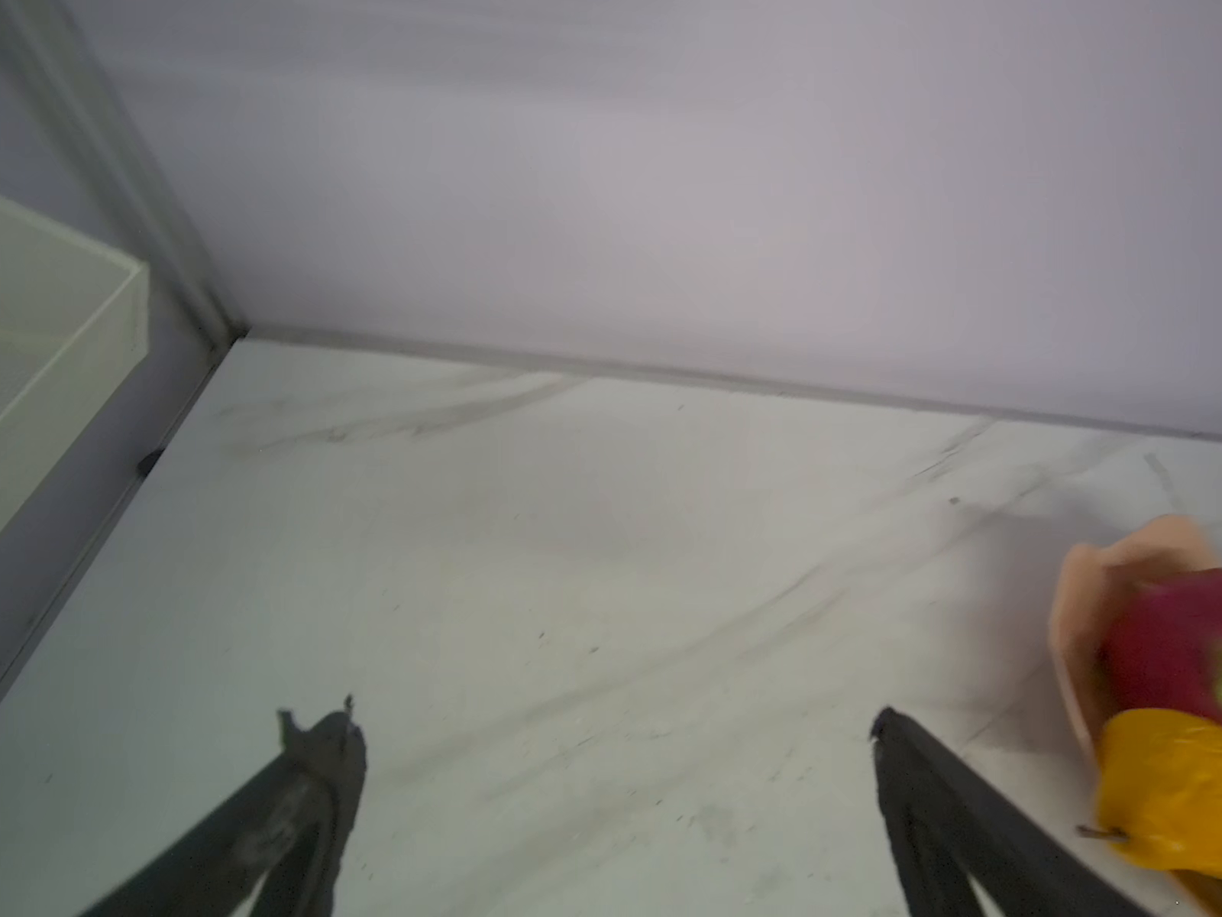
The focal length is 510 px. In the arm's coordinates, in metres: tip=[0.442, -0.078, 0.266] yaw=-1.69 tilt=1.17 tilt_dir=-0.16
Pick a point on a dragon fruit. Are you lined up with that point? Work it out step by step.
Dragon fruit: at (1209, 644)
Going straight down, the gripper lands at: (582, 857)
Error right in the picture: about 0.343 m
Error up in the picture: about 0.084 m
Picture right, in the arm's axes = (cos(yaw), sin(yaw)) = (cos(-1.69), sin(-1.69)) = (-0.119, -0.993)
Picture up, in the arm's axes = (-sin(yaw), cos(yaw)) = (0.993, -0.119)
Move = error right * picture right + error up * picture up = 0.343 * (-0.119, -0.993) + 0.084 * (0.993, -0.119) = (0.043, -0.351) m
New position = tip + move = (0.442, -0.078) + (0.043, -0.351) = (0.485, -0.429) m
Length of the move = sqrt(0.043^2 + (-0.351)^2) = 0.354 m
Lined up (within 0.02 m)? 0.354 >= 0.02, so no
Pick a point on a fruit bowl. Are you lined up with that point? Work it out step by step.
Fruit bowl: at (1102, 575)
Going straight down, the gripper lands at: (582, 857)
Error right in the picture: about 0.339 m
Error up in the picture: about 0.140 m
Picture right, in the arm's axes = (cos(yaw), sin(yaw)) = (cos(-1.69), sin(-1.69)) = (-0.119, -0.993)
Picture up, in the arm's axes = (-sin(yaw), cos(yaw)) = (0.993, -0.119)
Move = error right * picture right + error up * picture up = 0.339 * (-0.119, -0.993) + 0.140 * (0.993, -0.119) = (0.099, -0.353) m
New position = tip + move = (0.442, -0.078) + (0.099, -0.353) = (0.541, -0.431) m
Length of the move = sqrt(0.099^2 + (-0.353)^2) = 0.367 m
Lined up (within 0.02 m)? 0.367 >= 0.02, so no
